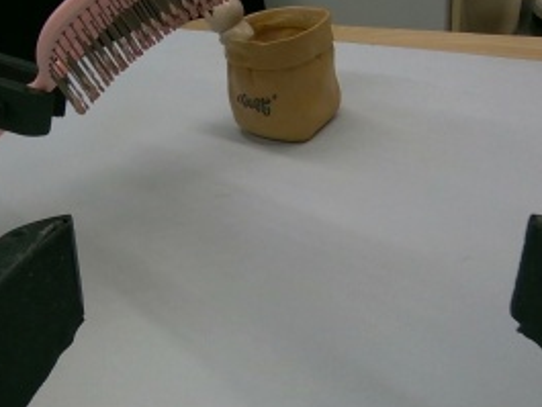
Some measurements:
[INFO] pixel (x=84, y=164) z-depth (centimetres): 36.8
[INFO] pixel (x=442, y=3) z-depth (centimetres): 138.7
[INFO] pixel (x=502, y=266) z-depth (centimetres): 20.6
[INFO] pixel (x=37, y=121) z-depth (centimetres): 20.7
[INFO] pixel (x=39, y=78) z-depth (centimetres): 20.0
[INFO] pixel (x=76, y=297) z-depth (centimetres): 8.9
